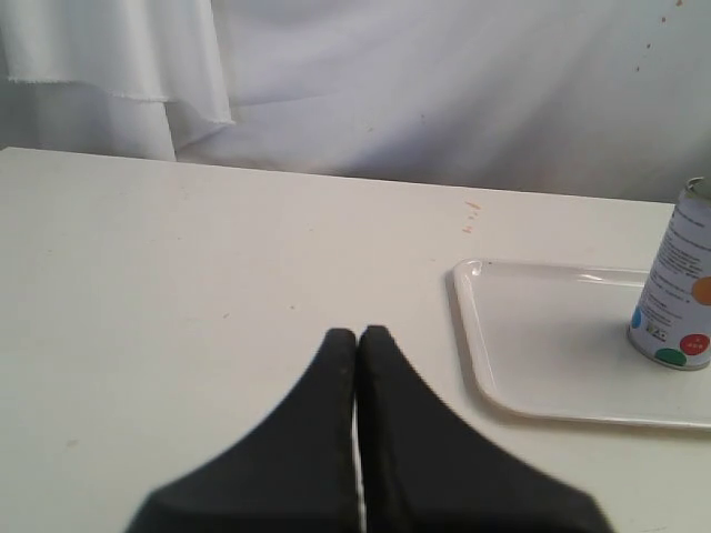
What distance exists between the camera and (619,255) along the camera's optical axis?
55.5 cm

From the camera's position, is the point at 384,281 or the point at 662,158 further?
the point at 662,158

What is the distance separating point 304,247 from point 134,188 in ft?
0.78

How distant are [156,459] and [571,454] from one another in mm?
249

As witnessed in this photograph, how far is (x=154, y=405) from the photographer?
357mm

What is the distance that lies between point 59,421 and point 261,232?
0.26m

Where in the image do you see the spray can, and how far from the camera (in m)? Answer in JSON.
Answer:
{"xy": [676, 291], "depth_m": 0.391}

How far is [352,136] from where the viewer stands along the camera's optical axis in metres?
0.80

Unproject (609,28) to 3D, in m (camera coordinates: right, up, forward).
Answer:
(0.335, 0.280, 0.725)

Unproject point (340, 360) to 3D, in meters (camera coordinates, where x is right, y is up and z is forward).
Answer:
(-0.003, -0.023, 0.108)

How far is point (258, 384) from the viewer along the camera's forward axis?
0.38 m

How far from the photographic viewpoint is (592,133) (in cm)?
78.5

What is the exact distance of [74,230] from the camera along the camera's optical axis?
54.6 centimetres

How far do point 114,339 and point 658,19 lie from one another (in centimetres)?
74.3

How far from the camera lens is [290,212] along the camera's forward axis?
1.982 ft

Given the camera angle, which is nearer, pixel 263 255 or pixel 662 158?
pixel 263 255

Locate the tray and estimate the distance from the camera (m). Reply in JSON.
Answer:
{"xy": [554, 343], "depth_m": 0.428}

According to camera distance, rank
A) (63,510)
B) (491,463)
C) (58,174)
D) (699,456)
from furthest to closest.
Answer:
(58,174), (699,456), (63,510), (491,463)

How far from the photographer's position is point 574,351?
422 mm
